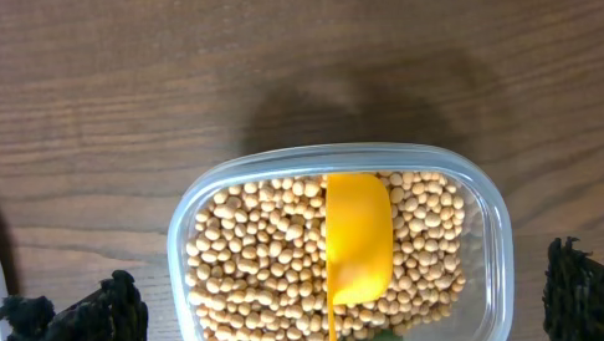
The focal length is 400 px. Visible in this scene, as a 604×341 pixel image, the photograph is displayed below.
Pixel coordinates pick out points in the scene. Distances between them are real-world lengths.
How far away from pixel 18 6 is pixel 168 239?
0.613ft

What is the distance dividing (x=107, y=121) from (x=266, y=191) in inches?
5.22

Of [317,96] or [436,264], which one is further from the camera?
[317,96]

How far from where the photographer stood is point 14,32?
0.856 ft

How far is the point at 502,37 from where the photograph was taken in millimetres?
229

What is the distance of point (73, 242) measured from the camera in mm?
285

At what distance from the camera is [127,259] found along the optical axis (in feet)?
0.931

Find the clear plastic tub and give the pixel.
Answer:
(496, 229)

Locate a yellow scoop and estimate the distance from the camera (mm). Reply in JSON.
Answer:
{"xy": [357, 235], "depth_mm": 195}

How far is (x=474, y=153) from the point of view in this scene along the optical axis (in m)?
0.244

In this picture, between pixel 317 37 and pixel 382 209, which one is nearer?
pixel 382 209

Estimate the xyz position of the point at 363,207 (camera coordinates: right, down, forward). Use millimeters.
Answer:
(30, 18, 194)

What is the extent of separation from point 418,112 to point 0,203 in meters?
0.283

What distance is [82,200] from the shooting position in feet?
0.915

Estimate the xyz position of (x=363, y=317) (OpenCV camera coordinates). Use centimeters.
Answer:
(3.3, 7.8, 21.7)

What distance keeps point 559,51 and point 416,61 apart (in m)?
0.085

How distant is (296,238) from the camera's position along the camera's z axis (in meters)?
0.205

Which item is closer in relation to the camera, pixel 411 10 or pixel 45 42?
pixel 411 10

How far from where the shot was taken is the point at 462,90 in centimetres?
23.7
